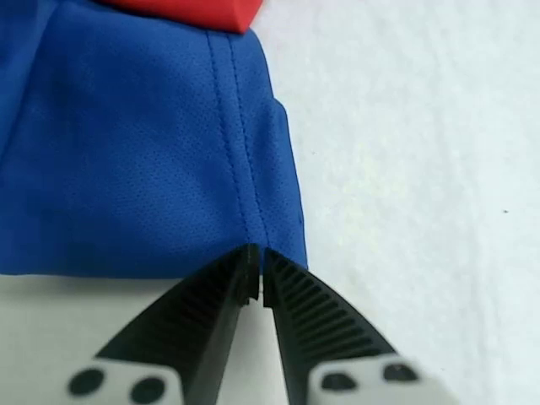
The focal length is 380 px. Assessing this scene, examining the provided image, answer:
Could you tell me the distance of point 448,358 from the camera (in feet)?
0.421

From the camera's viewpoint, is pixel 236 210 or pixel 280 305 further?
pixel 236 210

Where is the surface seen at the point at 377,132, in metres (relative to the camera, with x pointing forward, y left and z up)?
(0.139, -0.036, 0.026)

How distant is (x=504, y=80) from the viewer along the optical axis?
138 millimetres

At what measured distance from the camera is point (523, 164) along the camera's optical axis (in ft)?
0.440

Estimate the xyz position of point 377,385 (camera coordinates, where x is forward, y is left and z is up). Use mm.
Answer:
(70, -18, -34)

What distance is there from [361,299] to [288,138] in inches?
2.46

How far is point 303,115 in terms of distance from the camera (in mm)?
141

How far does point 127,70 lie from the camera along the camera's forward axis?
128mm

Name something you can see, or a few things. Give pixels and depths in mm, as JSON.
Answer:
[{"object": "blue shirt", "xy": [127, 152], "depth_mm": 127}]

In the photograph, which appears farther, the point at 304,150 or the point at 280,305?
the point at 304,150

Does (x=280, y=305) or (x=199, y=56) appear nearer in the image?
(x=280, y=305)

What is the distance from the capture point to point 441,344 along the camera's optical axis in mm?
129

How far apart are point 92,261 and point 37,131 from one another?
0.048m

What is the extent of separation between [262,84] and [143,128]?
0.043 m

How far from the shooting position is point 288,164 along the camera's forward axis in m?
0.132

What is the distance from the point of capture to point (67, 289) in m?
0.138

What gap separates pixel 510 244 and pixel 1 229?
0.172m
